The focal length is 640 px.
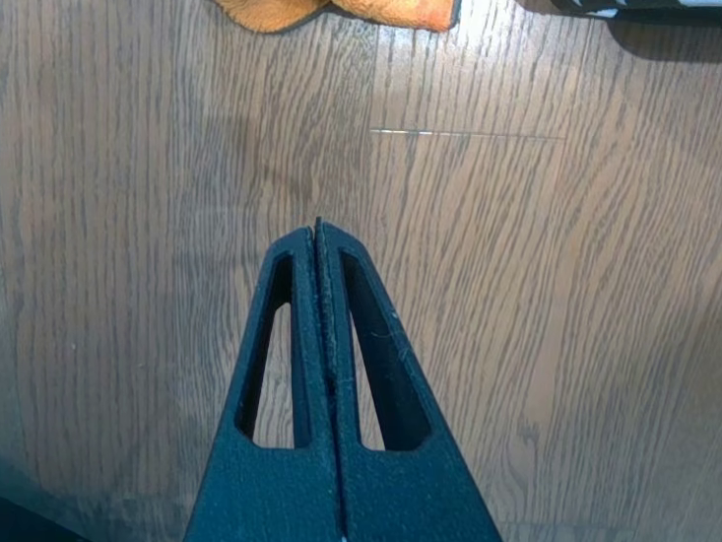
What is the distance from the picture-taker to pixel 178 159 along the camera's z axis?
41.1 cm

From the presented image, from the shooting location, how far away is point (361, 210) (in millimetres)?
441

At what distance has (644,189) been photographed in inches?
17.99

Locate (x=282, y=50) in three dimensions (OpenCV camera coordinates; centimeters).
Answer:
(-5.1, -13.9, 39.6)

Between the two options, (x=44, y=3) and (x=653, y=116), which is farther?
(x=653, y=116)

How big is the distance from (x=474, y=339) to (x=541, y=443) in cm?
11.0

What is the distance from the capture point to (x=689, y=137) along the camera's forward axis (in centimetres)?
44.7

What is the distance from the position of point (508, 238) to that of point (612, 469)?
0.218 metres

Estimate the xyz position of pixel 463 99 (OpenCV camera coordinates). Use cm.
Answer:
(6.3, -11.1, 42.1)

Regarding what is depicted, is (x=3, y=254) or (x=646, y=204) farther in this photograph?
(x=646, y=204)

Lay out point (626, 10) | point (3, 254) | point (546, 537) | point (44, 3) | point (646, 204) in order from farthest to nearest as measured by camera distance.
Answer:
point (546, 537), point (646, 204), point (3, 254), point (44, 3), point (626, 10)

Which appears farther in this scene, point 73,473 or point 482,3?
point 73,473

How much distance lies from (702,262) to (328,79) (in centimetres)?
29.1

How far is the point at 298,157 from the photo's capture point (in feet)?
1.382

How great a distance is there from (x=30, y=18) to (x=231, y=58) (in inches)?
5.06

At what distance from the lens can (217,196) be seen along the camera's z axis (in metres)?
0.423

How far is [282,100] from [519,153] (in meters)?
0.160

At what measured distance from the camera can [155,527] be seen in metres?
0.517

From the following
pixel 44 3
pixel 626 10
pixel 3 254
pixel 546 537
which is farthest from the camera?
pixel 546 537

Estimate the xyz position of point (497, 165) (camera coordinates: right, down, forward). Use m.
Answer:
(0.088, -0.071, 0.440)

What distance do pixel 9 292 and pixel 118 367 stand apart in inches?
3.81

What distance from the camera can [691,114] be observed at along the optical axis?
442 mm

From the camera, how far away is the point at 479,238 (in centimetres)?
45.7
